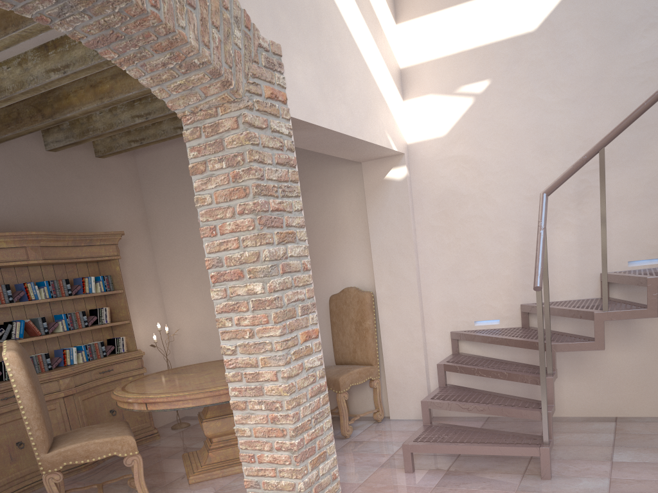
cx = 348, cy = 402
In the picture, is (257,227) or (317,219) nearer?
(257,227)

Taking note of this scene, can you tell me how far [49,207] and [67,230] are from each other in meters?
0.23

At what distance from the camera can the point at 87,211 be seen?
17.8ft

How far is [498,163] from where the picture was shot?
14.7ft

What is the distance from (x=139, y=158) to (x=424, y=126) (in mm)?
3023

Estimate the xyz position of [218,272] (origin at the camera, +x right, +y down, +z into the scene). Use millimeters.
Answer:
(-687, -682, 3066)

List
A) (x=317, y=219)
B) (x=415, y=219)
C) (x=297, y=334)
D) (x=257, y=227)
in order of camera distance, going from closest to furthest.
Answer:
(x=257, y=227) → (x=297, y=334) → (x=415, y=219) → (x=317, y=219)

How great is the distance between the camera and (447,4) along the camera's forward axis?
436 centimetres

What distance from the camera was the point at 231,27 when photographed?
266 centimetres

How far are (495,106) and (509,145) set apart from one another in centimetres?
30

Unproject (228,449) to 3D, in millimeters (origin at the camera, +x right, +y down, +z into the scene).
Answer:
(-937, 367, 4535)

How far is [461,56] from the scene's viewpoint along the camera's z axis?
4415 millimetres

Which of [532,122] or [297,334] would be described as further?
[532,122]

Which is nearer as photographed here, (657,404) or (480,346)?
(657,404)

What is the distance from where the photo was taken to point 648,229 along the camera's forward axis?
13.7 feet

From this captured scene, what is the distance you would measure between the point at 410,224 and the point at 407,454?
2.03 m

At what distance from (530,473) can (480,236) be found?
2.05 meters

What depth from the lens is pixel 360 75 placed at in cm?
395

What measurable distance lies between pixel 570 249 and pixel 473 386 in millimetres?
1340

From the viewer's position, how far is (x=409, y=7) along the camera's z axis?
4.48m

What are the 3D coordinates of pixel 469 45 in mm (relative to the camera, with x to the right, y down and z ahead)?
(906, -2680, 4372)

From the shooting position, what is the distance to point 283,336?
305 cm

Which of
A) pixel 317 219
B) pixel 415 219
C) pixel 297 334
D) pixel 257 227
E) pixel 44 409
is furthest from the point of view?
pixel 317 219
